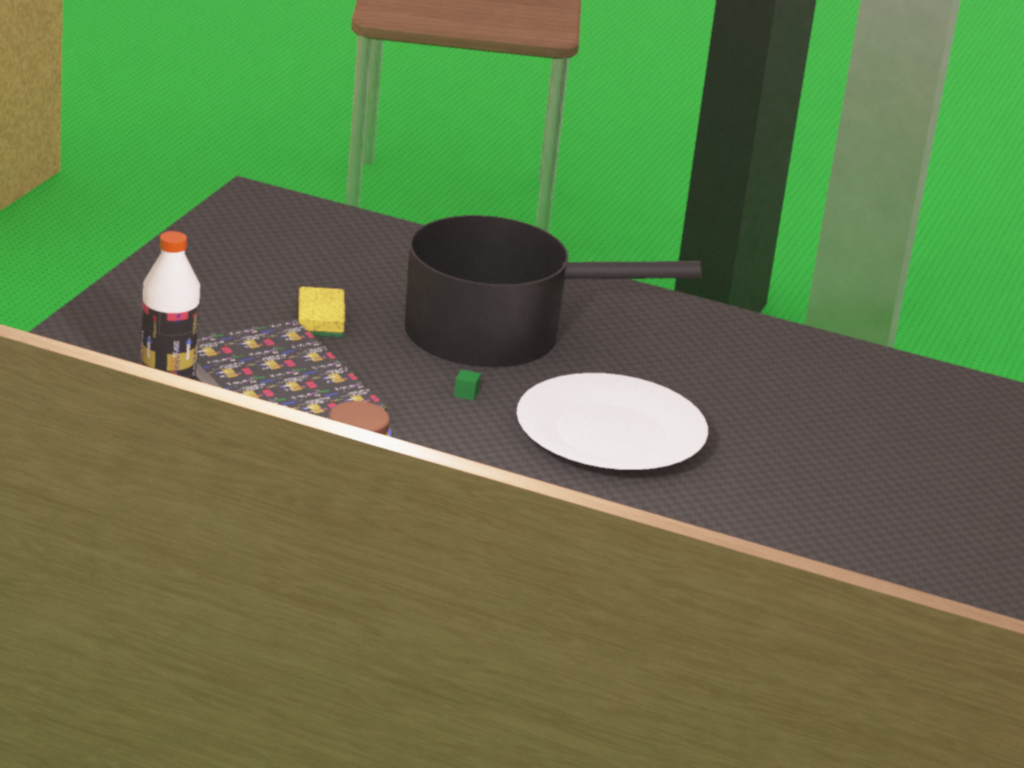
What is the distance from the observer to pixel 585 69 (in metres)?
6.001

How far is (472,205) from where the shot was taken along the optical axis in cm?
526.6

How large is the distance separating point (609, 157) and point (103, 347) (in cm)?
260.8

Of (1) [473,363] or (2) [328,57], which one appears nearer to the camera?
(1) [473,363]

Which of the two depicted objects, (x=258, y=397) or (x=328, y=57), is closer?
(x=258, y=397)

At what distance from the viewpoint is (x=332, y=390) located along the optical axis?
3.002 m

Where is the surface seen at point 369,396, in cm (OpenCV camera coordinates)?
(-16.8, 1.5, 299.8)

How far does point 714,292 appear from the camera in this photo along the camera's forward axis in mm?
4659

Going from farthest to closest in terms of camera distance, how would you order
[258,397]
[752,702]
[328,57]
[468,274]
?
[328,57] > [468,274] > [258,397] > [752,702]

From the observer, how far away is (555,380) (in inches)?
121.58

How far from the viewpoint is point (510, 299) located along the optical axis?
3097 mm

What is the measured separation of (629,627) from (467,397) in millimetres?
766

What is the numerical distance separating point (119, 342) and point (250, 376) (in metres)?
0.197

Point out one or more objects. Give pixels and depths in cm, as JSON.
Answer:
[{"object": "sponge", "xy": [322, 311], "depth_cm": 317.4}, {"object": "bottle", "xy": [171, 311], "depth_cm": 292.6}]

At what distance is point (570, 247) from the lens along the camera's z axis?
16.845ft

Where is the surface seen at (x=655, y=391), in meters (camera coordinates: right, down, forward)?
(0.175, 0.009, 3.094)

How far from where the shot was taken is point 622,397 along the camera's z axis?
308.8cm

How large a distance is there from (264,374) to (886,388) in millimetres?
786
